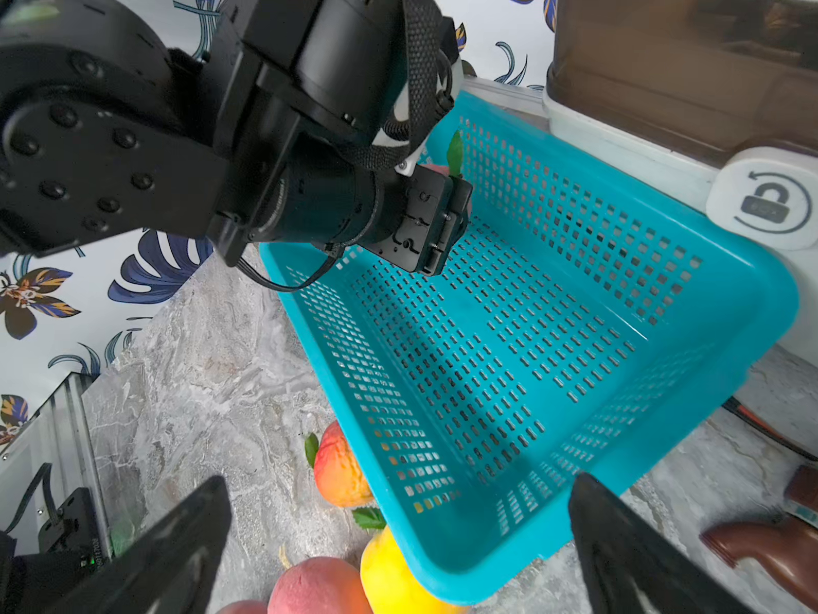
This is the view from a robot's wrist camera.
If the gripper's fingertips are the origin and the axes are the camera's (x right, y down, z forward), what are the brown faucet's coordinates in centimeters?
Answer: [22.7, 8.7, 10.3]
